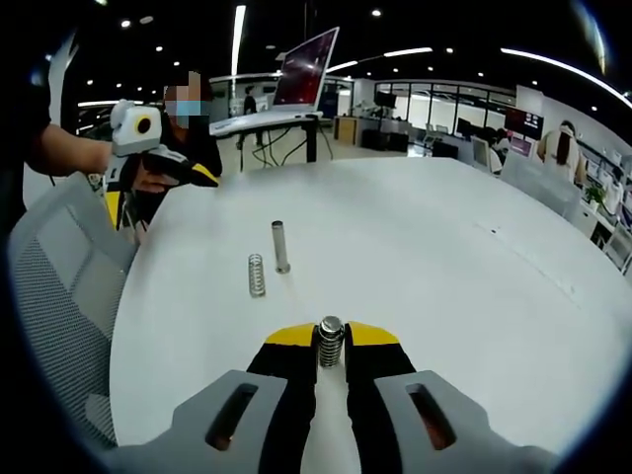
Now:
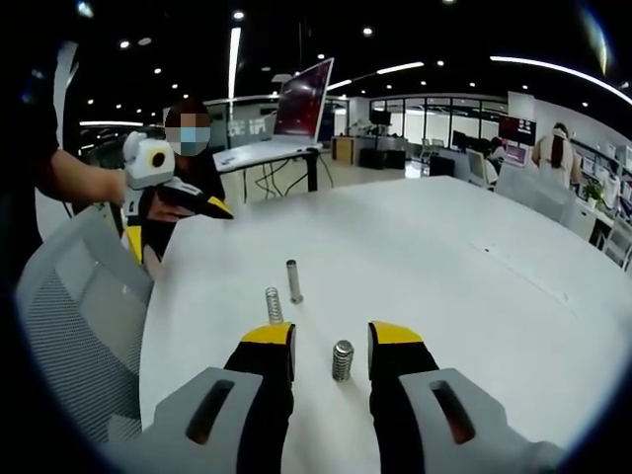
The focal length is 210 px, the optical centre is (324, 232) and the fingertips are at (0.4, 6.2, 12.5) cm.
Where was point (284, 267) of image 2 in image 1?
[270, 229]
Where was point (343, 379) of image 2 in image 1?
[331, 365]
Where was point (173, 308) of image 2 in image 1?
[152, 275]
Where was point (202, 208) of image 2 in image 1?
[188, 176]
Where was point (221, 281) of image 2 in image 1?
[204, 248]
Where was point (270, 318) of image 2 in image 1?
[250, 288]
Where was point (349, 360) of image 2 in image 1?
[338, 344]
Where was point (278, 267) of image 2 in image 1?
[266, 233]
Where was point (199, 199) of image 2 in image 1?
[184, 167]
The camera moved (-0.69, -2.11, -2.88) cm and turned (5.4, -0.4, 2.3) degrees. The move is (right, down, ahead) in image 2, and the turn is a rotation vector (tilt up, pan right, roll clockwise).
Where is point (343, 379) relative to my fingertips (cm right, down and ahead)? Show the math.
Same point in image 1: (331, 365)
Lens distortion: too large to triangulate
Depth ≈ 15.8 cm
Right of the camera ≈ 1.7 cm
Down from the camera ≈ 13.5 cm
Offset = (right, down, depth) - fingertips = (1.7, 13.5, 15.8) - (0.4, 6.2, 12.5) = (1.3, 7.3, 3.3) cm
Is that point where the fingertips would close? no
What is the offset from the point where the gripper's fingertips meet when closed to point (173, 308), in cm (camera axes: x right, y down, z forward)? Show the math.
Same point in image 1: (152, 275)
Lens distortion: too large to triangulate
Depth ≈ 22.3 cm
Right of the camera ≈ -21.1 cm
Down from the camera ≈ 10.7 cm
Offset = (right, down, depth) - fingertips = (-21.1, 10.7, 22.3) - (0.4, 6.2, 12.5) = (-21.5, 4.5, 9.8) cm
Is that point where the fingertips would close? no
